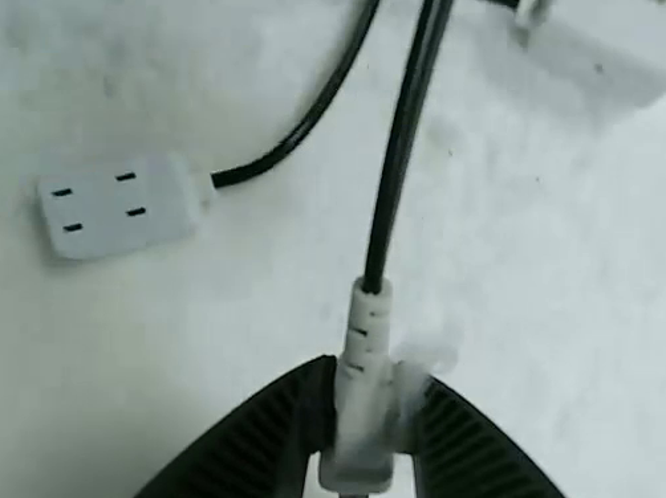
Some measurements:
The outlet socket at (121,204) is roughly 1.2 inches across.
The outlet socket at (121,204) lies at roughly 8.3 inches from the camera.
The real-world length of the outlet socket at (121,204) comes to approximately 2.3 inches.
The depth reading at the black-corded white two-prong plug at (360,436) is 5.0 inches.
